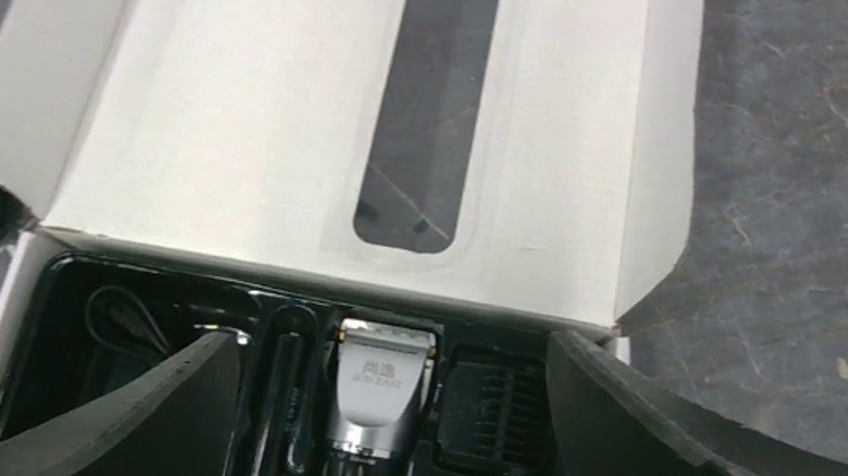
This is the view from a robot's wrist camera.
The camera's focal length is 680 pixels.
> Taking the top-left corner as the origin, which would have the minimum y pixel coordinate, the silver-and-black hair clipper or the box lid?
the box lid
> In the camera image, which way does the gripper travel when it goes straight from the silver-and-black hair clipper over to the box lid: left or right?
left
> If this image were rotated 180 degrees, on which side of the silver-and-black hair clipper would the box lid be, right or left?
right
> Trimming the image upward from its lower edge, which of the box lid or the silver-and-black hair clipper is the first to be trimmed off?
the silver-and-black hair clipper
